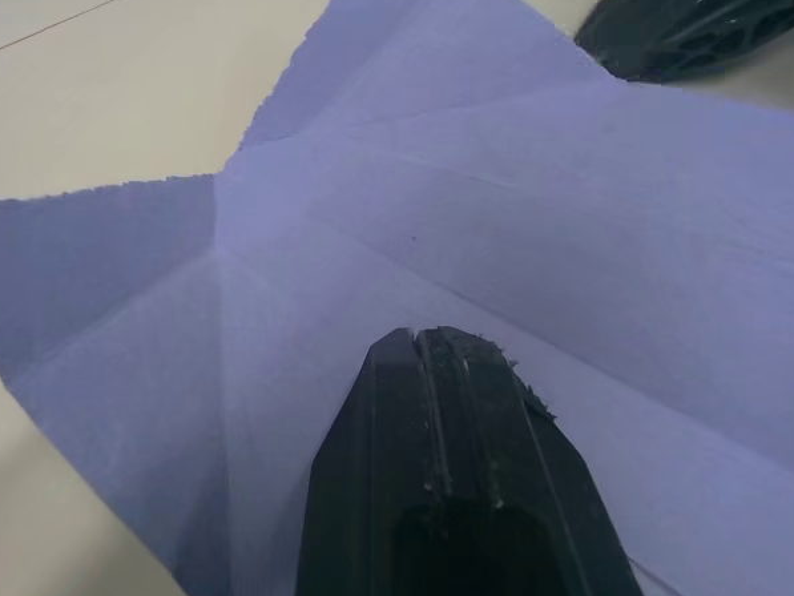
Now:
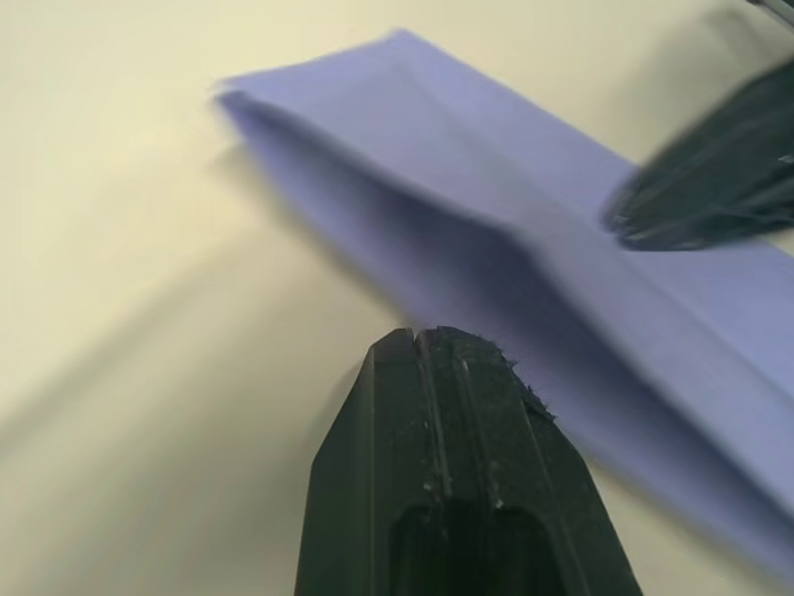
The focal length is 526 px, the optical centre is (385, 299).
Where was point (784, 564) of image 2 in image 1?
out of view
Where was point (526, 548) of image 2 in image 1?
on the gripper
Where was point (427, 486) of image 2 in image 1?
on the gripper
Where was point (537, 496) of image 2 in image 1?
on the gripper
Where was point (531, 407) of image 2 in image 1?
on the gripper
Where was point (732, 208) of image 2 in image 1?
moved
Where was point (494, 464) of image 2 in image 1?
on the gripper
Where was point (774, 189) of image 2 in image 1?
moved
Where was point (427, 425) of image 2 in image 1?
on the gripper
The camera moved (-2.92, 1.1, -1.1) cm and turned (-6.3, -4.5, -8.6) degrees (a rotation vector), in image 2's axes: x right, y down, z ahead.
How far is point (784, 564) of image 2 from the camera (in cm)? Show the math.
In image 1: out of view, so can't triangulate
Estimated depth ≈ 8.8 cm
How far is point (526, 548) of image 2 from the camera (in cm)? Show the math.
In image 1: it moves with the camera, so can't triangulate
Estimated depth ≈ 5.4 cm
